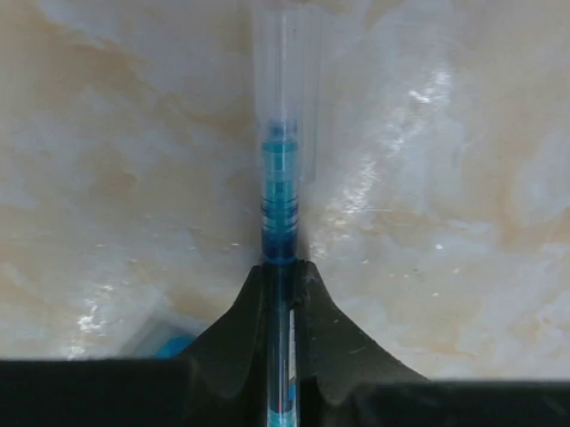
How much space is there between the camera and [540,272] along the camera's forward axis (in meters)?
0.161

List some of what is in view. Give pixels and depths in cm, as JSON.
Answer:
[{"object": "table", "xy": [550, 160], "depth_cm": 13.9}, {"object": "thin blue pen", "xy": [278, 196], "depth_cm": 13.4}]

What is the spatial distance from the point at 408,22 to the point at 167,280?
0.310 ft

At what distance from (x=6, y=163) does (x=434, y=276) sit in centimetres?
12.2

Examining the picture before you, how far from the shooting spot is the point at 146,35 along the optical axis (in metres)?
0.113

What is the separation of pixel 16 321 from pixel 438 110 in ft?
0.439

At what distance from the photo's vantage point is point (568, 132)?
13.5 centimetres

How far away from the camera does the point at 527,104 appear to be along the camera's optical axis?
130 mm

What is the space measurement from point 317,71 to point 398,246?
0.191ft

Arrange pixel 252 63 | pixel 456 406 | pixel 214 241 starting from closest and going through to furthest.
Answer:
1. pixel 456 406
2. pixel 252 63
3. pixel 214 241

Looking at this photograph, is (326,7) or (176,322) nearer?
(326,7)

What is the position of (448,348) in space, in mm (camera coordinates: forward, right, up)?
(176, 56, -46)

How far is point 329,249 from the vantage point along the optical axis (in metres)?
0.149

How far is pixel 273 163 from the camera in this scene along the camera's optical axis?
0.130 metres

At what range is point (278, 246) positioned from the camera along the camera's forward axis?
140 mm

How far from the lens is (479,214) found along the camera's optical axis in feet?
0.482

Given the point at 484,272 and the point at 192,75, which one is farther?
the point at 484,272

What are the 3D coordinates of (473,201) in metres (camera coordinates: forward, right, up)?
(0.144, 0.053, 0.003)
